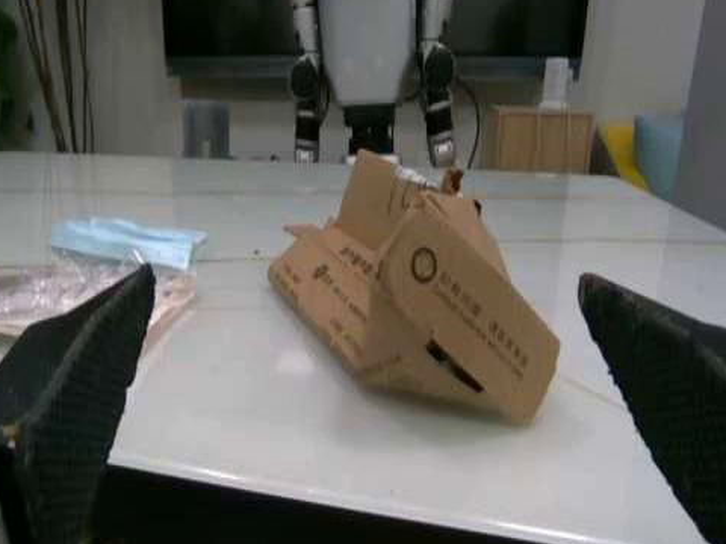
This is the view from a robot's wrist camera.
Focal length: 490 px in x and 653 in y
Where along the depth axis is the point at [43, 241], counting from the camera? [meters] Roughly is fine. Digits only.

0.48

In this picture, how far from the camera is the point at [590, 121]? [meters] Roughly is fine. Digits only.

2.21

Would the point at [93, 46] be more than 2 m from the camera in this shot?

yes

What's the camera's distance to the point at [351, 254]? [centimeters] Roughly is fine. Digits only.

37

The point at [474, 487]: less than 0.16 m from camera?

no

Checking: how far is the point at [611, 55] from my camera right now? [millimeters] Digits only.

2292

